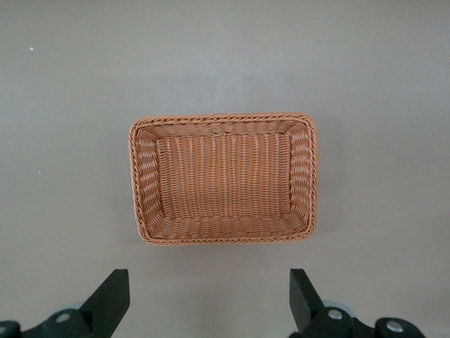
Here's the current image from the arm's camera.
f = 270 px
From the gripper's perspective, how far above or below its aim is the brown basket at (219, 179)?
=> 1.2 cm up
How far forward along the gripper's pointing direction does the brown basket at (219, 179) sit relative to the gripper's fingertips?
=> 40.3 cm
